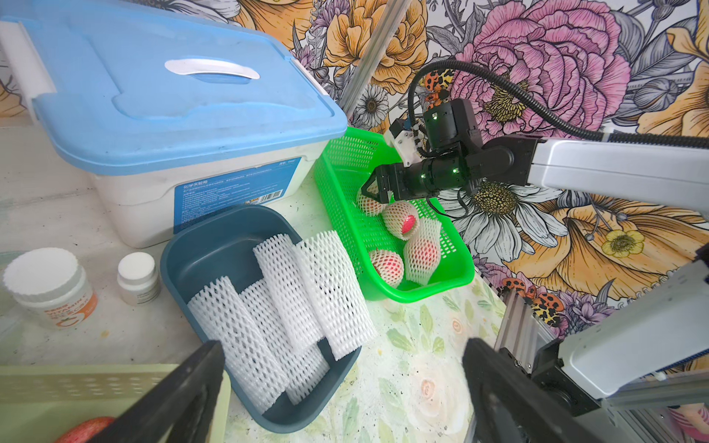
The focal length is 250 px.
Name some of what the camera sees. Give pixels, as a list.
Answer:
- white foam mesh net [418, 268]

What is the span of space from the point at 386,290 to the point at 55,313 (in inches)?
13.42

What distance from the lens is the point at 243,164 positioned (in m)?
0.309

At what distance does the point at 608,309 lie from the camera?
0.567 meters

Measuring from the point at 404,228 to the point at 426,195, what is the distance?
0.094m

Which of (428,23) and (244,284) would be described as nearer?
(244,284)

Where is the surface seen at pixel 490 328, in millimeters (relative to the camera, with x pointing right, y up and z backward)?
(319, -236, -551)

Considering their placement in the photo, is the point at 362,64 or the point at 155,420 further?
the point at 362,64

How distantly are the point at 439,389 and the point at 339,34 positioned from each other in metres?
0.759

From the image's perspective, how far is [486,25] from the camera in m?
0.568

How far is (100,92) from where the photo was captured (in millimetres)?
217

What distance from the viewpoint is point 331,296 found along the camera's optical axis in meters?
0.310

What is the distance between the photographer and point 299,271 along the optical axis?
1.106 feet

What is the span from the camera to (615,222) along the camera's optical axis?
1.709 ft

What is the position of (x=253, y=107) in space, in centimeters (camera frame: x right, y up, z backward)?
(-11.4, 12.3, -30.6)

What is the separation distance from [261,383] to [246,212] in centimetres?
20.1

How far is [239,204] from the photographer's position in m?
0.381

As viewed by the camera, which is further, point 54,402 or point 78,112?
point 54,402
